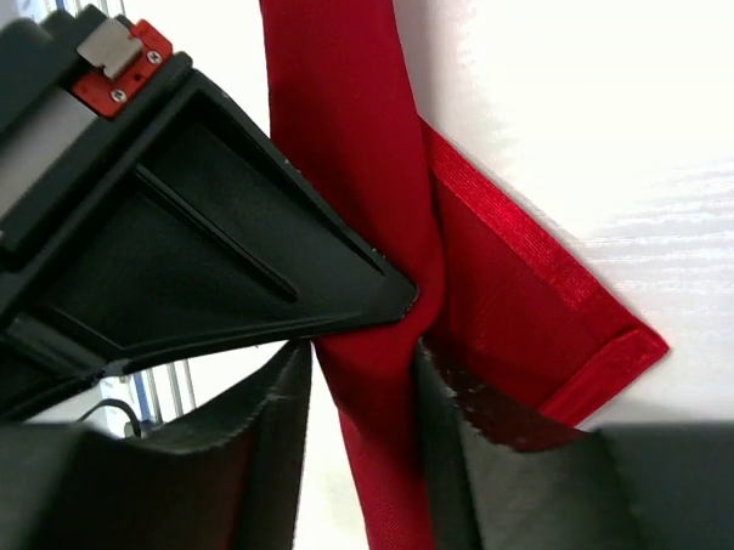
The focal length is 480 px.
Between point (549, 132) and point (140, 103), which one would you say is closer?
point (140, 103)

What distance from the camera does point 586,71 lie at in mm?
106

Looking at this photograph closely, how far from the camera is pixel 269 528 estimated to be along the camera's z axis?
0.09 meters

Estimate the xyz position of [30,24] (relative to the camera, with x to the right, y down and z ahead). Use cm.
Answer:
(-5.8, -4.3, 8.1)

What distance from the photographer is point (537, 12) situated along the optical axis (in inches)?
4.33

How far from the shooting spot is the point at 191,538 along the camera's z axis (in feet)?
0.17

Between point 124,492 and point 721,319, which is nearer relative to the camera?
point 124,492

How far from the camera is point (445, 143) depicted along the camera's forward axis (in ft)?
0.43

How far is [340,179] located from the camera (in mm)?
133

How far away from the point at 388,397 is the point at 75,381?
0.08 metres

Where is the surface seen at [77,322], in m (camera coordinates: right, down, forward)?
(-0.061, 0.010, 0.100)

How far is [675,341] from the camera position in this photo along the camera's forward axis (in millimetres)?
105

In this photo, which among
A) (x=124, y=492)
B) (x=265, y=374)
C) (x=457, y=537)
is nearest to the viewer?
(x=124, y=492)

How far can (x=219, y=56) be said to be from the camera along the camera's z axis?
7.50 inches

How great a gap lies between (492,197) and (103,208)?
92 millimetres

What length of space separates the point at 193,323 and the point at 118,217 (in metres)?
0.03

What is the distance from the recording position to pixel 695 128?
95 mm

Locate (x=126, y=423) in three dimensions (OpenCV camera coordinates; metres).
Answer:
(-0.149, 0.092, 0.292)

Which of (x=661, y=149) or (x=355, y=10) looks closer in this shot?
(x=661, y=149)

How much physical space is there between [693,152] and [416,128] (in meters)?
0.07

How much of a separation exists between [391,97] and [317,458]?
0.485ft

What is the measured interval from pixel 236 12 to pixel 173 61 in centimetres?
10.3

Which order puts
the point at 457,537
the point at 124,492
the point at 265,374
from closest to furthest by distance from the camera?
1. the point at 124,492
2. the point at 457,537
3. the point at 265,374
